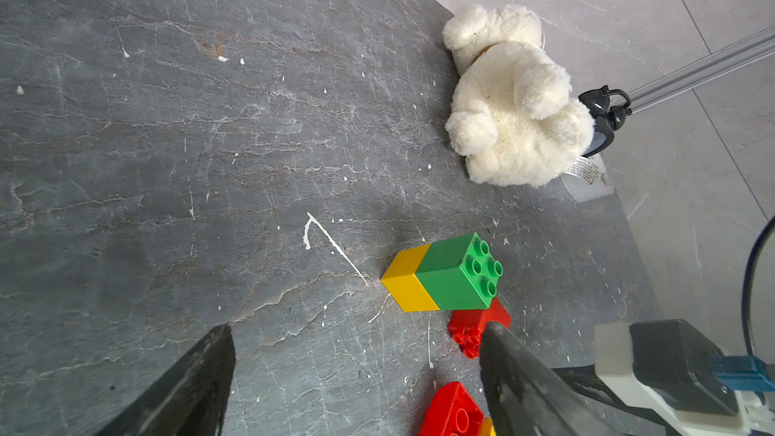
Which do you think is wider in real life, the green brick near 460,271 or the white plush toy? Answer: the white plush toy
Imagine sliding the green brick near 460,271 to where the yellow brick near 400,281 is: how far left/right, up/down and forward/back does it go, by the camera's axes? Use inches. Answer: left 1.2 inches, down 0.7 inches, forward 1.6 inches
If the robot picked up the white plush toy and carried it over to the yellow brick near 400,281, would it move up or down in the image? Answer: down
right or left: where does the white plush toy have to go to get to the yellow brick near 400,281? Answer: left
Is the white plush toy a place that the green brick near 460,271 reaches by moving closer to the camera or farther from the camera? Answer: farther
